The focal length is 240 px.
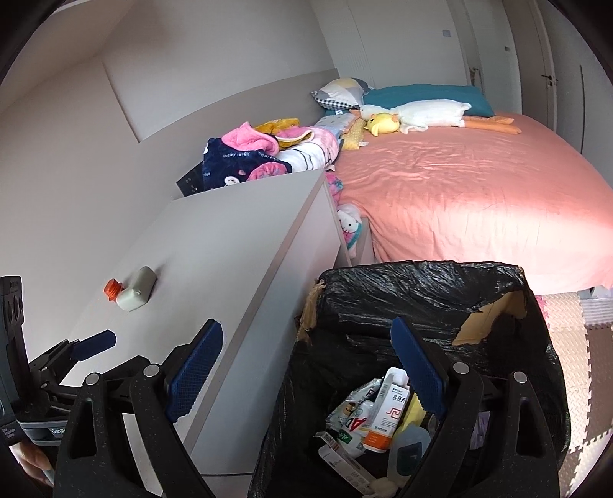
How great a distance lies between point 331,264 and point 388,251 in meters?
0.46

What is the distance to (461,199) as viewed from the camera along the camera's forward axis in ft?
2.16

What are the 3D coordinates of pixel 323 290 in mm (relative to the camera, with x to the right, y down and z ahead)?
(25, 48, 342)

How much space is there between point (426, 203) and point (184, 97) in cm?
90.7

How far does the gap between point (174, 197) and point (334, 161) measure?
767mm

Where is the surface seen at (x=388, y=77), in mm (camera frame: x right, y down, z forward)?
(928, -2056, 1985)

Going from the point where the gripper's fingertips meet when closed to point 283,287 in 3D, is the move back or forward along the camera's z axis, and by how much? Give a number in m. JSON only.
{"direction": "forward", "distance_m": 0.162}

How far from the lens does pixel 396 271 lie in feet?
1.05

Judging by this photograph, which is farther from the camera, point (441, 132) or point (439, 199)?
point (441, 132)

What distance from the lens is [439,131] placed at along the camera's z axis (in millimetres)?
1073

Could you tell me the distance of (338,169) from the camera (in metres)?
1.00

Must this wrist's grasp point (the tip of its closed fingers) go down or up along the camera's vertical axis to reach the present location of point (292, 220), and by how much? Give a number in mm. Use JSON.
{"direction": "up", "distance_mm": 88}

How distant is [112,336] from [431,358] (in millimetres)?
270

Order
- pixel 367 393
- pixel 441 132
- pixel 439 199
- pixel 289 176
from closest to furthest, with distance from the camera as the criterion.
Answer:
pixel 367 393 < pixel 289 176 < pixel 439 199 < pixel 441 132

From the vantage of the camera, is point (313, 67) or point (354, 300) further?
point (313, 67)

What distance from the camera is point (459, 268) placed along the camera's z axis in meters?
0.27

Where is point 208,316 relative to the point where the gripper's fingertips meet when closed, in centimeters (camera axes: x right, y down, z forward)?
(-11.0, 2.8, 10.9)

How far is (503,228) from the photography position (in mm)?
589

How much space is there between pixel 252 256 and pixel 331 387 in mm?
255

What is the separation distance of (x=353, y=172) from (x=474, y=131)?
2.891 ft

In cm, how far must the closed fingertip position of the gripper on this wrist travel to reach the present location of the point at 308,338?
19.2

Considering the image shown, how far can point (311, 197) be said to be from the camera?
36.4 centimetres

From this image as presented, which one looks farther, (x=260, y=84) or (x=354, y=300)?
(x=260, y=84)

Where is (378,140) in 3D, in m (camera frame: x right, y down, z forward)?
(0.406, -0.668, 1.172)

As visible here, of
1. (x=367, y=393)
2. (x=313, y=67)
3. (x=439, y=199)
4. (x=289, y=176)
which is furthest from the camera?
(x=313, y=67)

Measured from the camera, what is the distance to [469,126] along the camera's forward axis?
103.2 centimetres

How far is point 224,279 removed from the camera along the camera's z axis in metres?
0.28
